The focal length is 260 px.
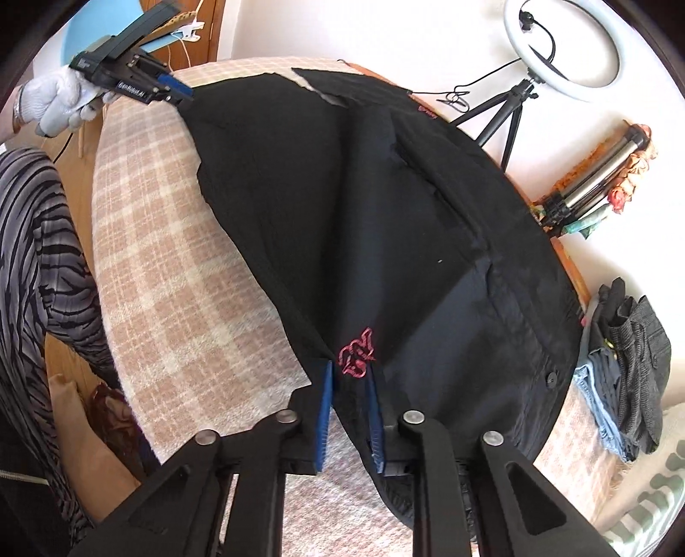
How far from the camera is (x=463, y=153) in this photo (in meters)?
0.342

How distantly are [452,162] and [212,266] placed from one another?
1.063 feet

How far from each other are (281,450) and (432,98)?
696 mm

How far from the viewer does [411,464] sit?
64mm

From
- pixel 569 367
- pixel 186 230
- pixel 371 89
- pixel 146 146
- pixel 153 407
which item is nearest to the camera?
pixel 153 407

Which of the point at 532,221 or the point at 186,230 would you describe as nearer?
the point at 186,230

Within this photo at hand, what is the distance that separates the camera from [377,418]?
80 mm

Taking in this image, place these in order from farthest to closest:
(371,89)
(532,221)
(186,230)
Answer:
(371,89)
(532,221)
(186,230)

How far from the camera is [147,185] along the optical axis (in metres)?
0.174

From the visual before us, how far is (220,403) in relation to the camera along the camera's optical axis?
13.5 centimetres

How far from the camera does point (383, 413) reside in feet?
0.264

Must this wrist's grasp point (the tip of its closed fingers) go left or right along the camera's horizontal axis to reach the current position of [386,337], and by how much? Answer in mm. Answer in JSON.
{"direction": "right", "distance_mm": 26}

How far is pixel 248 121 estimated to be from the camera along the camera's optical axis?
244 mm

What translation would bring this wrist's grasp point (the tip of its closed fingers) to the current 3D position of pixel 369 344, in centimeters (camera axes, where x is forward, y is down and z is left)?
(4.1, -0.5, -1.4)

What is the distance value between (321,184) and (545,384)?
0.294 metres

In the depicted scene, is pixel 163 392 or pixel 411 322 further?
pixel 411 322

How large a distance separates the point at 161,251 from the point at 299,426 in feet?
0.535

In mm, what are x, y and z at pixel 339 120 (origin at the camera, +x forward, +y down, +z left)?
(279, -217, 8)

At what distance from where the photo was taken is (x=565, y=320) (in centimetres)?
26.3

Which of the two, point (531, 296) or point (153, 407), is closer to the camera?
point (153, 407)

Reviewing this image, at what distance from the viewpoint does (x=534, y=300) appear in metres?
0.253

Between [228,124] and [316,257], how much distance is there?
0.676 feet

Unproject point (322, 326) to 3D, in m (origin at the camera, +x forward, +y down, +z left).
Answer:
(0.166, 0.020, 0.015)

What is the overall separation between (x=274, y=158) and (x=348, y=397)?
21.5cm

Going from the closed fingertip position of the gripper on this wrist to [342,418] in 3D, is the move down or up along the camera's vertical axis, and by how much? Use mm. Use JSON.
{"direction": "down", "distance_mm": 38}

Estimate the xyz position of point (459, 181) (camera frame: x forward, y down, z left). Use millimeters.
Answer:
(296, -146, -145)

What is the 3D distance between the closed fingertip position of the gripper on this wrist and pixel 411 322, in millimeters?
73
